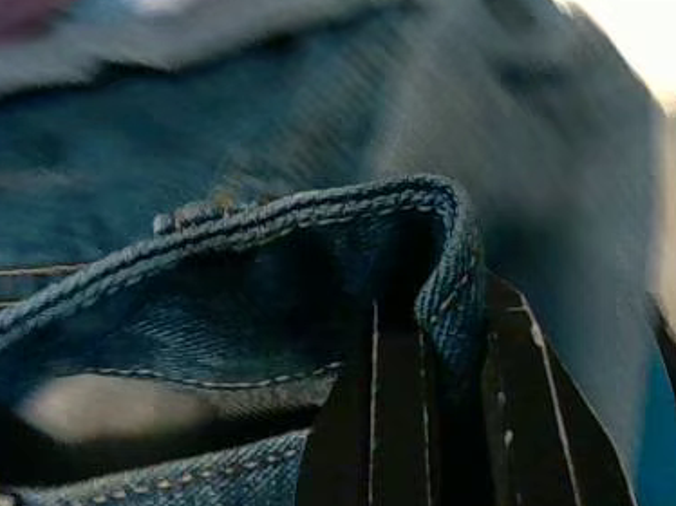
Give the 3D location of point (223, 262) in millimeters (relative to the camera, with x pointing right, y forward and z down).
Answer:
(-16, 105, 1)

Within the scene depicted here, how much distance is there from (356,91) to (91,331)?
100 millimetres

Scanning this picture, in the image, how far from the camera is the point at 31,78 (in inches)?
9.80

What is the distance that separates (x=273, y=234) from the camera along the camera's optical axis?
100 millimetres

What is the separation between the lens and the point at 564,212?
0.162 metres

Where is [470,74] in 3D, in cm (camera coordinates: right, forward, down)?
(3.3, 18.1, -4.5)

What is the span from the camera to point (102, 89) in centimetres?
24.1

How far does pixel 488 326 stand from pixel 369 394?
1.7 centimetres

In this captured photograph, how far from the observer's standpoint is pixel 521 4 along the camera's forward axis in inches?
7.49

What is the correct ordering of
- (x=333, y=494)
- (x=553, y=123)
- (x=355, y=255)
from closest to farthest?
(x=333, y=494) < (x=355, y=255) < (x=553, y=123)

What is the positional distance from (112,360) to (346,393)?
0.063 meters

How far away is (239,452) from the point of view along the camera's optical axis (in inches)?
4.15

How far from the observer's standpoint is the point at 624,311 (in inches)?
5.81

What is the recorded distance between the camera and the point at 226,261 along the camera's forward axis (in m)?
0.104

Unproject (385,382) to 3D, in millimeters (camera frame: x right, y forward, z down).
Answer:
(5, 78, 13)

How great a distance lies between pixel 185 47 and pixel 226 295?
0.142 m

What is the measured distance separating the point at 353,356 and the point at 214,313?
3.9cm

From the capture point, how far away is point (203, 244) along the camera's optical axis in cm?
10.2

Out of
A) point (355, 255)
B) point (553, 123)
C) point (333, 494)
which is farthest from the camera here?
point (553, 123)

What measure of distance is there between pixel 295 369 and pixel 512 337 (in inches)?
1.92

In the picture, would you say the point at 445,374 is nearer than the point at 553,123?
Yes

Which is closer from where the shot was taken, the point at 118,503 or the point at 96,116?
the point at 118,503

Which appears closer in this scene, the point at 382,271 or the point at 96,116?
the point at 382,271
